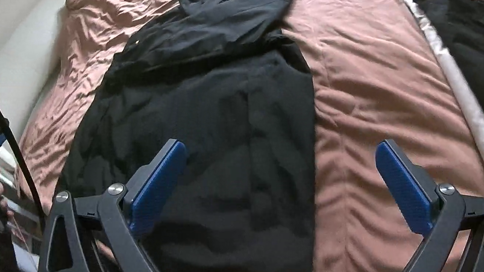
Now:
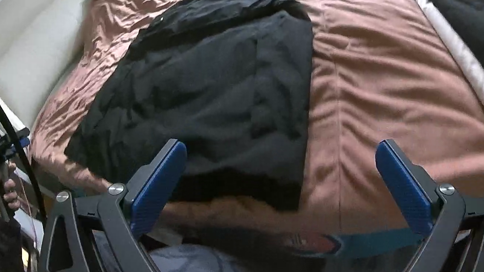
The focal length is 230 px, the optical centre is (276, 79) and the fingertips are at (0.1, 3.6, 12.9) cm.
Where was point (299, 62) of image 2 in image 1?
[300, 135]
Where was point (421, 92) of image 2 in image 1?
[433, 171]
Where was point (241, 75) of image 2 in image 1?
[232, 144]
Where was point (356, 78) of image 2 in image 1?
[364, 154]
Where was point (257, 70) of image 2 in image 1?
[251, 141]
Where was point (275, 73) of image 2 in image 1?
[272, 147]
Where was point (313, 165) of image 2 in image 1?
[321, 254]
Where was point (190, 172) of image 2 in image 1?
[193, 260]
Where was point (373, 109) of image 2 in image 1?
[382, 194]
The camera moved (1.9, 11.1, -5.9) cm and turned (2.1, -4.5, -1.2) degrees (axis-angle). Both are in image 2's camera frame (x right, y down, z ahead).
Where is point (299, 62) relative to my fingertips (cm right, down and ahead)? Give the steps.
Match in image 1: (300, 135)
Lens distortion: small
Corrected for the turn = (300, 135) rotated by (-2.1, 4.5, 1.2) degrees = (317, 145)
Shift in y = 145 - 62 = 83 px
Pixels from centre = 145 - 79 = 66 px
Depth = (focal length * move down - pixels from centre * move ahead) / shift = (230 * 11.1 - 66 * (-5.9)) / 83 = (2553 - (-389.4)) / 83 = 2942.4 / 83 = 35.5 cm
Right of the camera = (x - centre x) * depth / focal length = (299 - 276) * 35.5 / 230 = 3.5 cm
Down from the camera = (y - centre y) * depth / focal length = (62 - 79) * 35.5 / 230 = -2.6 cm
Offset = (right, down, depth) - fingertips = (3.5, -2.6, 35.5) - (0.1, 3.6, 12.9) = (3.4, -6.2, 22.6) cm
Between the fingers? no
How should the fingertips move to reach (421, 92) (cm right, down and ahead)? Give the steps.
Match in image 1: (433, 171)
Lens distortion: too large to triangulate
Estimated depth ~ 26.1 cm
Right of the camera ~ 19.3 cm
Down from the camera ~ 1.7 cm
Offset = (right, down, depth) - fingertips = (19.3, 1.7, 26.1) - (0.1, 3.6, 12.9) = (19.2, -1.9, 13.2) cm
Between the fingers? no
